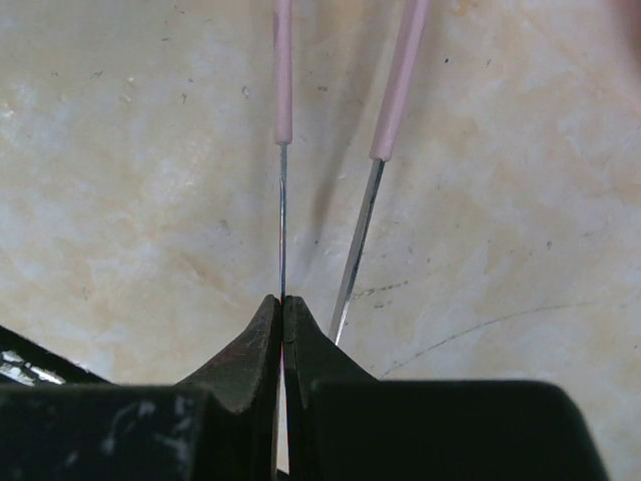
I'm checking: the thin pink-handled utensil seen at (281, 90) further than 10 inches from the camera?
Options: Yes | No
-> No
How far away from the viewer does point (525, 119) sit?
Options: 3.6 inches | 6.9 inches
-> 6.9 inches
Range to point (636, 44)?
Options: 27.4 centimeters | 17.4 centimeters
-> 17.4 centimeters
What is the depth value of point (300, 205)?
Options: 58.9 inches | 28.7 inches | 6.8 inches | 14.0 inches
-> 6.8 inches
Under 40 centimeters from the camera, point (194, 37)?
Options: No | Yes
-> Yes
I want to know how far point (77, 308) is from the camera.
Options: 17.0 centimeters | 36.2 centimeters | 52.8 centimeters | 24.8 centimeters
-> 17.0 centimeters
